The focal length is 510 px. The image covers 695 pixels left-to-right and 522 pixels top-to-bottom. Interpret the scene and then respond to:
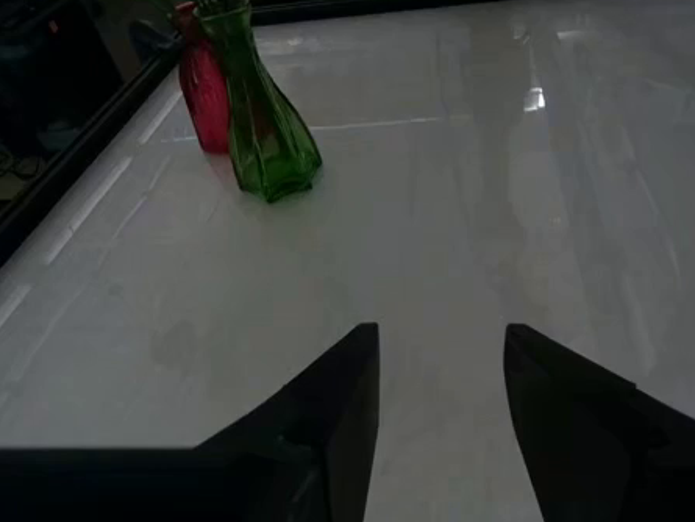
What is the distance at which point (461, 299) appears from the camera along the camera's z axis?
28.0 cm

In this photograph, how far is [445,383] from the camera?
9.68 inches

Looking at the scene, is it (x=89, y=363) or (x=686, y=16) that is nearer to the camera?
(x=89, y=363)

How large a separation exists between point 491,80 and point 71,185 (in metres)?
0.38

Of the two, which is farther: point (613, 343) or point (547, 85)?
point (547, 85)

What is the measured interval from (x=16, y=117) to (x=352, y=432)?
2.55 meters

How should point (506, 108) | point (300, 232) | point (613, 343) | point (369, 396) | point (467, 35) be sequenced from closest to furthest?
point (369, 396), point (613, 343), point (300, 232), point (506, 108), point (467, 35)

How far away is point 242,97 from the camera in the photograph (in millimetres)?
333

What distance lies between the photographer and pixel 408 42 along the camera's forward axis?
1.755 feet

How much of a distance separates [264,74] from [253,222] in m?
0.10

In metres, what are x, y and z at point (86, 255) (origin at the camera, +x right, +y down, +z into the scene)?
(-0.184, -0.004, 0.380)

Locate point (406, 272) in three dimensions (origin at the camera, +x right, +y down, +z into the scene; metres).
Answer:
(0.036, 0.007, 0.304)

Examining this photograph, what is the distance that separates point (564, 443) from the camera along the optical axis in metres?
0.07

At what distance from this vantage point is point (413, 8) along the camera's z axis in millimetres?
598

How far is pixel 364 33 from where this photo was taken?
57.2cm

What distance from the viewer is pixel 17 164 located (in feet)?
7.59

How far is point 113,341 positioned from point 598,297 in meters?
0.28

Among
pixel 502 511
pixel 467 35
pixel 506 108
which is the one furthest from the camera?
pixel 467 35

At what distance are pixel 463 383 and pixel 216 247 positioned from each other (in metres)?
0.20

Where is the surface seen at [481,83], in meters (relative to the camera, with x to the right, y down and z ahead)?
(0.121, -0.160, 0.445)

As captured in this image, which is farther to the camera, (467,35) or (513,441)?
(467,35)

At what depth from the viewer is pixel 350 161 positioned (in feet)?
1.30

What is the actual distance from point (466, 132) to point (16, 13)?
7.759ft
